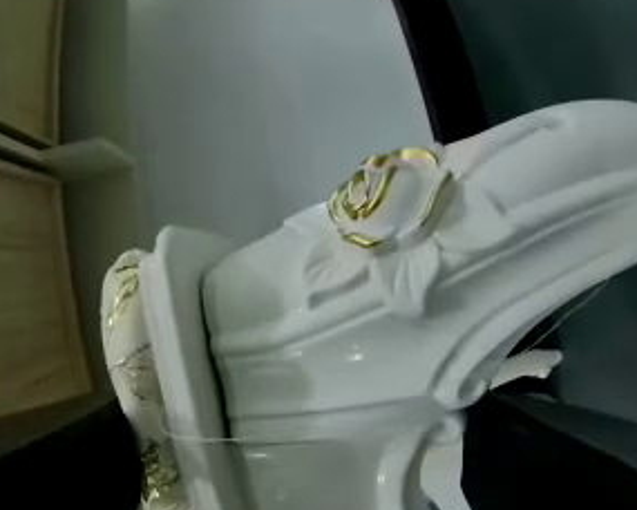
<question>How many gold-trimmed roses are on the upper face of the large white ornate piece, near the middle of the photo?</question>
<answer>There is one gold-trimmed rose there.</answer>
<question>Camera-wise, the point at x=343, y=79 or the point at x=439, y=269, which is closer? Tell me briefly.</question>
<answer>It's the point at x=439, y=269.</answer>
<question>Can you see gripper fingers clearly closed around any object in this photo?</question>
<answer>No, no gripper fingers can be clearly seen holding anything.</answer>
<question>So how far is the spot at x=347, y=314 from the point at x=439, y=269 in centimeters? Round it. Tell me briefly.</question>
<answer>They're about 2 centimetres apart.</answer>
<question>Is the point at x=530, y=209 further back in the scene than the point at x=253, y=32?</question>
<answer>nope</answer>
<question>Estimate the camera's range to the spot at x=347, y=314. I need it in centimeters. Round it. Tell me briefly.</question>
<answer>Close to 8 centimetres.</answer>
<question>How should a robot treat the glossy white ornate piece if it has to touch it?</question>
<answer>It should touch it gently and avoid pressing on the raised decoration, which could chip or scratch.</answer>
